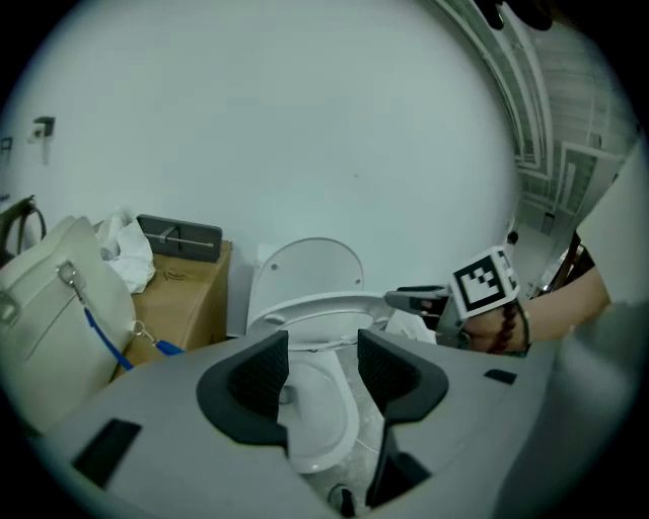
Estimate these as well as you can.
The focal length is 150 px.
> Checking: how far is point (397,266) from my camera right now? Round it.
About 0.87 m.
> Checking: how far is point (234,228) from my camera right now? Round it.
About 0.53 m.
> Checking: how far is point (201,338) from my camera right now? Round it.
About 0.27 m.
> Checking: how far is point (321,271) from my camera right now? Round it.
About 0.45 m.
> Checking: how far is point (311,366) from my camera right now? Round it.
About 0.49 m.
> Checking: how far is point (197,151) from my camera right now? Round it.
About 0.36 m.
